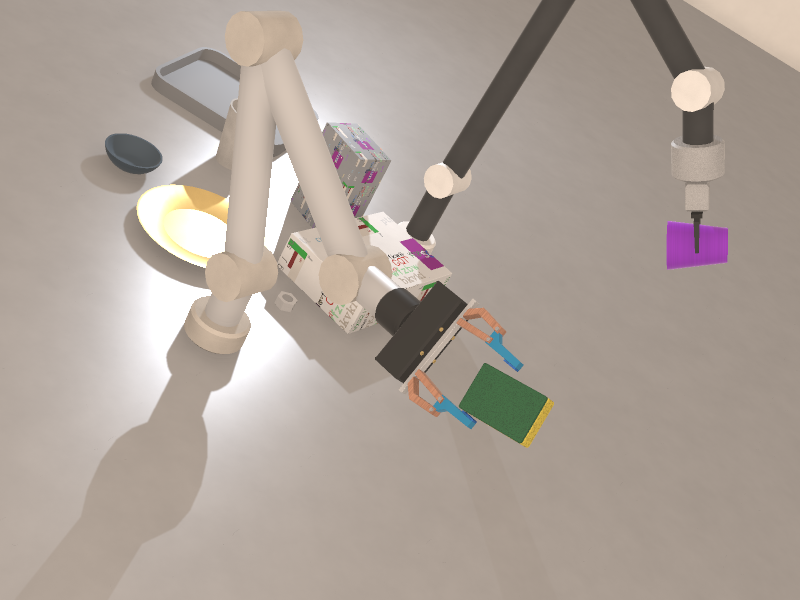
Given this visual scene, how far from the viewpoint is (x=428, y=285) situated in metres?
1.68

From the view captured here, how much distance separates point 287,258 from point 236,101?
1.002 ft

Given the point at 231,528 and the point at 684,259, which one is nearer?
the point at 231,528

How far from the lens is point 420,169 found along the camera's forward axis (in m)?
2.09

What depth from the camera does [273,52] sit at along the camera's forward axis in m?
1.28

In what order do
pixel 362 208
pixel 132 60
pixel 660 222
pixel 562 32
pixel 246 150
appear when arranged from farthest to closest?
pixel 562 32 → pixel 660 222 → pixel 132 60 → pixel 362 208 → pixel 246 150

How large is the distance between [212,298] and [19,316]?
0.23 meters

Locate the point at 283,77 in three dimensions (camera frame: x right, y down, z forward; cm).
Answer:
(-13.2, -25.2, 128.7)

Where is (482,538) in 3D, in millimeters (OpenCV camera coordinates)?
(100, 289, 1377)

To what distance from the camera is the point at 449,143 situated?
223.9cm

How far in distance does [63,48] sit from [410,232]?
0.65 m

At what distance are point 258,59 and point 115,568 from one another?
1.859 feet

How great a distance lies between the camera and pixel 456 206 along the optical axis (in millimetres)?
2039

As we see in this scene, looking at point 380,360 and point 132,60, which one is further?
point 132,60

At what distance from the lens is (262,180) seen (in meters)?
1.34

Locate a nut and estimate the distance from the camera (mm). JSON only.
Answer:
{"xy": [285, 301], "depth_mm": 1556}

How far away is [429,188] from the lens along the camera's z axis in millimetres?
1756

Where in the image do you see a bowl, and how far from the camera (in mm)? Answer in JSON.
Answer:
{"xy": [132, 153], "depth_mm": 1691}

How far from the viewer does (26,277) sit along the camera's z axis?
138.2 cm
